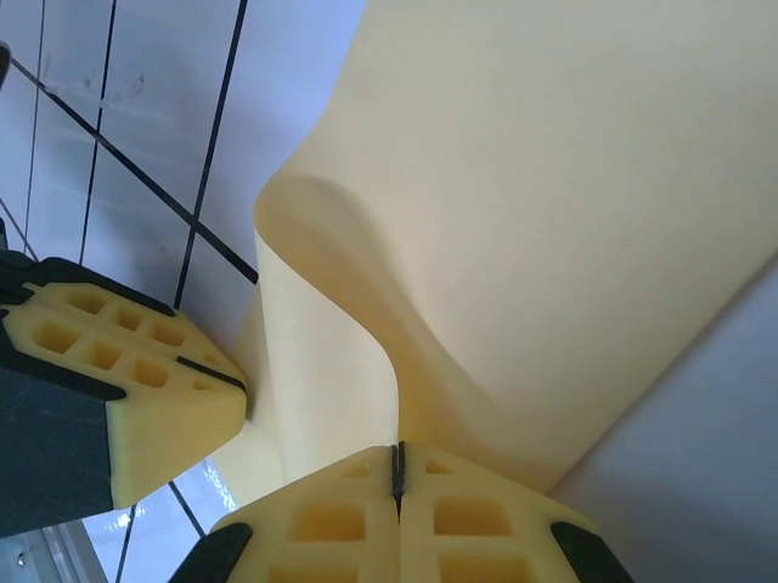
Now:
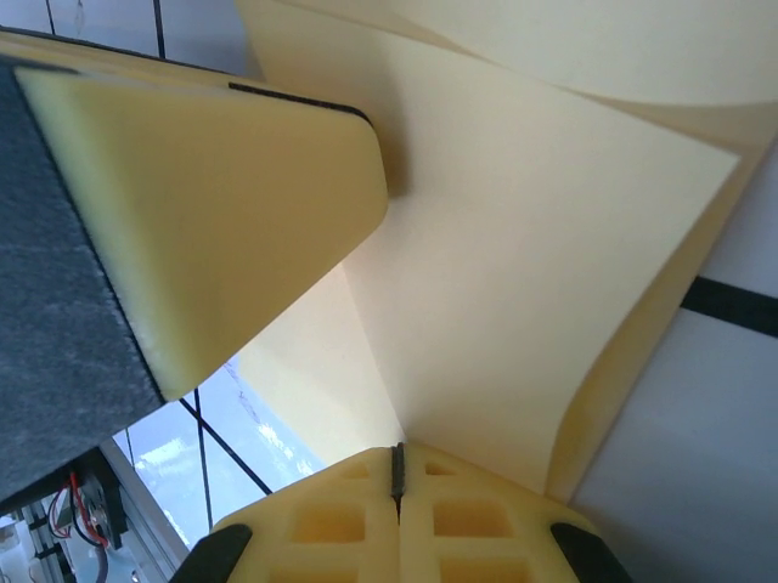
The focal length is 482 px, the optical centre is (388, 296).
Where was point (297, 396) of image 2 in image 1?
[247, 464]
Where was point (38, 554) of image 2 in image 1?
out of view
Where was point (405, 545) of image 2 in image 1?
on the gripper
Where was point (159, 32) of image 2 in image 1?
[210, 150]
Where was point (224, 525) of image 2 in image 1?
on the gripper
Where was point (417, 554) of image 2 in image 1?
on the gripper
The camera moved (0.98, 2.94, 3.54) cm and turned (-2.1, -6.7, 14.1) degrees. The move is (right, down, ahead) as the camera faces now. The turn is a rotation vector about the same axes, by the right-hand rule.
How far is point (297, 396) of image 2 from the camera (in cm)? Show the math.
Match in image 1: (247, 464)
Lens distortion: small
Without the rotation = (247, 464) rotated by (2.1, 6.7, -14.1) degrees = (348, 463)
Shift in y = 463 - 396 = 67 px
Pixels from centre = 463 - 296 = 167 px
Depth = (focal length × move down - pixels from centre × move ahead) / shift = (482 × 2.94 - 167 × 3.54) / 67 = (1417.08 - 591.18) / 67 = 825.9 / 67 = 12.3 cm
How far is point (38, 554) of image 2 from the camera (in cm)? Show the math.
Match in image 1: out of view, so can't triangulate
Depth ≈ 109.7 cm
